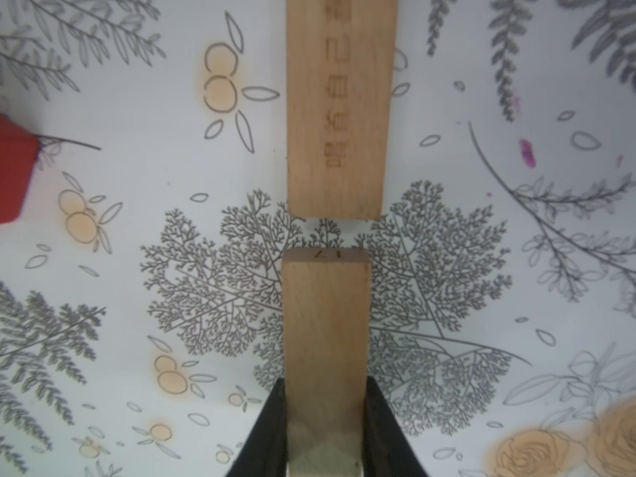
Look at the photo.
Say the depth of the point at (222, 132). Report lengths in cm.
Somewhere near 8.0 centimeters.
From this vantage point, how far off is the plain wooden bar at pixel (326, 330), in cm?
Approximately 7.8 centimeters.
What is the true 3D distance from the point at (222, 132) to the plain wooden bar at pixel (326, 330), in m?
Roughly 0.063 meters in a straight line.
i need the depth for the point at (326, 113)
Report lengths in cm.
Roughly 6.4 centimeters from the viewpoint.
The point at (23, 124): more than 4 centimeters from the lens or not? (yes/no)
Yes
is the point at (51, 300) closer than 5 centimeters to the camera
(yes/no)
No
